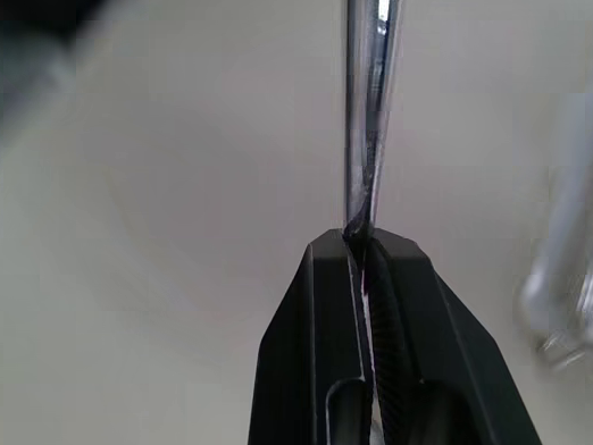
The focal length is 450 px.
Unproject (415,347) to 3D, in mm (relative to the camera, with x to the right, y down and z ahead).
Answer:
(16, 17, 61)

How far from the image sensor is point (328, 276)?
0.073m

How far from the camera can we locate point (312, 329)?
64 millimetres

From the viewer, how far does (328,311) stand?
67 millimetres

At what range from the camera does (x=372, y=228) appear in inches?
3.56

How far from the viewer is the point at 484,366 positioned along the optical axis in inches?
2.41

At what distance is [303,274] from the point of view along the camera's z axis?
76 mm

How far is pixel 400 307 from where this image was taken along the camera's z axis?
66mm

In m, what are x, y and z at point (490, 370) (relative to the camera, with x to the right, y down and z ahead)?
(0.026, 0.020, 0.061)

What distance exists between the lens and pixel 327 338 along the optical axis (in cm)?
6.3

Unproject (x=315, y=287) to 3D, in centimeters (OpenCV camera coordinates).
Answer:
(0.3, 1.0, 7.1)

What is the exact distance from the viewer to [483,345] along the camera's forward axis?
64 millimetres
